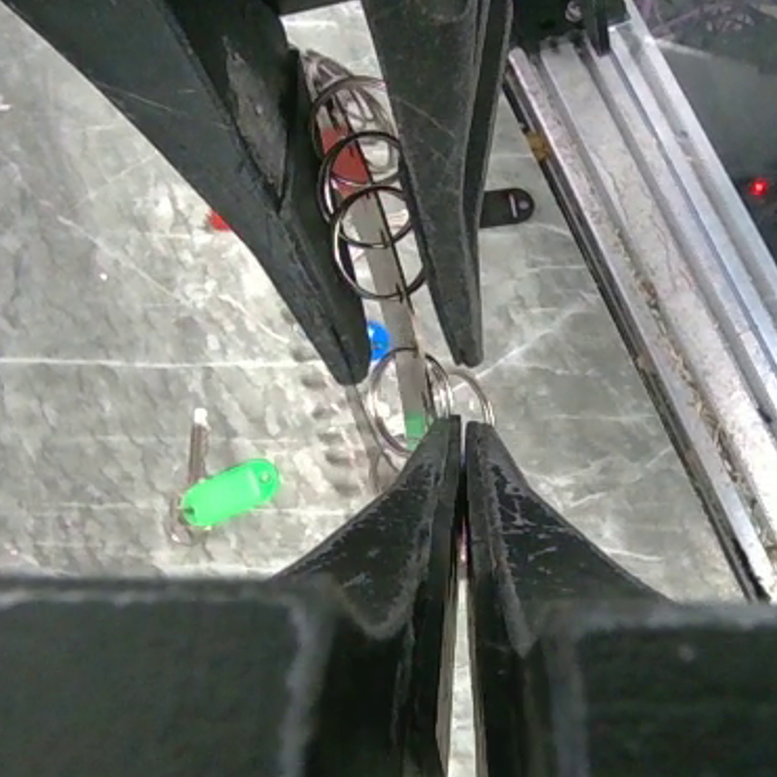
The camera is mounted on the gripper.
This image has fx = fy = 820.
Operator: Along the gripper's pointing direction, how far is the fingertip plane from the metal rail at pixel 683,250? Reply in plain English.
Robot: 10.2 in ahead.
Operator: Along the gripper's pointing direction, how far is the fingertip plane from the green key at pixel 227,495? Reply in plain English.
Robot: 4.8 in ahead.
Operator: Lateral shift needed to align the end effector with the metal rail at pixel 683,250? Reply in plain English.
Robot: Estimate: 4.6 in to the right.
Operator: sideways move needed to align with the green key at pixel 227,495? Reply in plain English.
Robot: Best guess: 4.9 in to the left.
